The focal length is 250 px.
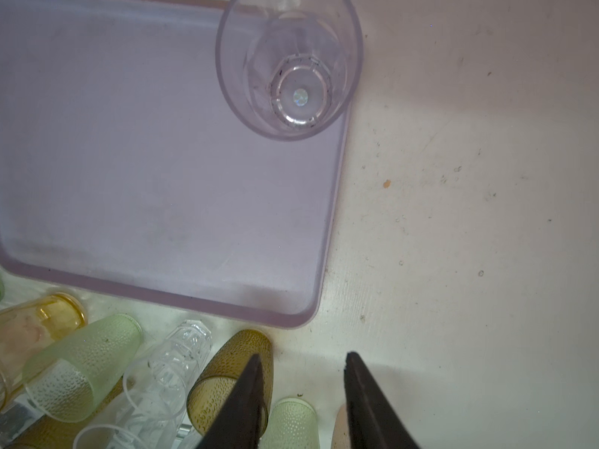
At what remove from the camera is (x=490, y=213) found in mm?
236

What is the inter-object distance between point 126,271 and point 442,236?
1.130ft

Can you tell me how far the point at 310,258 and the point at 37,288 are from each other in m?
0.341

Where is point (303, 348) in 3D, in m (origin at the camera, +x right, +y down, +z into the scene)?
(0.004, 0.134, 0.291)

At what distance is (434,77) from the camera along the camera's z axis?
0.217m

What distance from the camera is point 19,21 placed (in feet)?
0.794

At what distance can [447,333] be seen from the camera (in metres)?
0.268

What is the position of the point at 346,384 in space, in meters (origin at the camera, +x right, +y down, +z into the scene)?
(0.019, 0.060, 0.100)

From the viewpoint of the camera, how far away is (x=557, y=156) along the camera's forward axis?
0.722ft

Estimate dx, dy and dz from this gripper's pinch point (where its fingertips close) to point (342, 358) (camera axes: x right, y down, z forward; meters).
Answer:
(0.047, 0.092, 0.192)

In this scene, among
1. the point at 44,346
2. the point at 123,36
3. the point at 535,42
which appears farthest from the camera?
the point at 44,346

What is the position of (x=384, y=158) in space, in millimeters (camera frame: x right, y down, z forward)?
(80, -58, 235)

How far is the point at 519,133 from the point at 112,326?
0.444 meters

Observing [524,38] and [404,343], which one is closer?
[524,38]

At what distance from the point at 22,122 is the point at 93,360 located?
239 millimetres

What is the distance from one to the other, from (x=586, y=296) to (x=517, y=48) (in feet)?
0.757

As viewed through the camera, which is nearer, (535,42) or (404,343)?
(535,42)

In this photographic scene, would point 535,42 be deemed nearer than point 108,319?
Yes

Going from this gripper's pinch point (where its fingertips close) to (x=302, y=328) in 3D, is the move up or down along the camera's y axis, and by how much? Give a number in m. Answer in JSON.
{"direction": "down", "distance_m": 0.059}

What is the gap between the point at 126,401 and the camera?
0.249 meters

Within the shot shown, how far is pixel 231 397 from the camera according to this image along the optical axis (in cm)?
7.0

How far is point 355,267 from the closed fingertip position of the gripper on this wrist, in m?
0.175

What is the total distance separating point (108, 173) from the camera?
26.7cm

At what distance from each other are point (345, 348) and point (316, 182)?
0.177 meters

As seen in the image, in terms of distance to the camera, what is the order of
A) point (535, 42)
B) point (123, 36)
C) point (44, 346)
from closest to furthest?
1. point (535, 42)
2. point (123, 36)
3. point (44, 346)

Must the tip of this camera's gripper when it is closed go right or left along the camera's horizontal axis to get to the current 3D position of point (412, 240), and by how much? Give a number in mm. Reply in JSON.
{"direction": "right", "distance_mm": 111}

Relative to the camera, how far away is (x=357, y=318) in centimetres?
27.4
